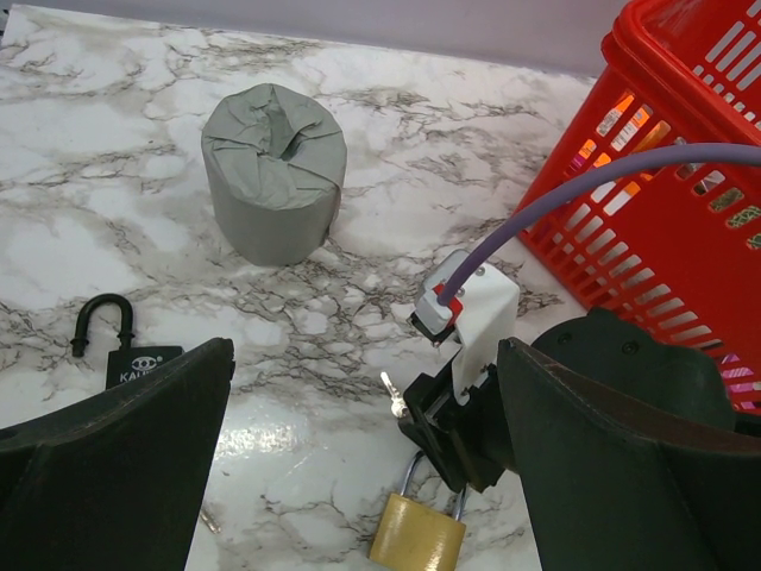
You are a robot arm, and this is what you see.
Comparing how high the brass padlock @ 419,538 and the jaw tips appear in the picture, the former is lower.
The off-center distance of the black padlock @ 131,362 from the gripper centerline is 18.2 cm to the left.
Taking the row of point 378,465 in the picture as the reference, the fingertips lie above it.
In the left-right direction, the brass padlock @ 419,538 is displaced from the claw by 3.3 cm to the right.
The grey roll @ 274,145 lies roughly 23.6 cm from the fingertips.
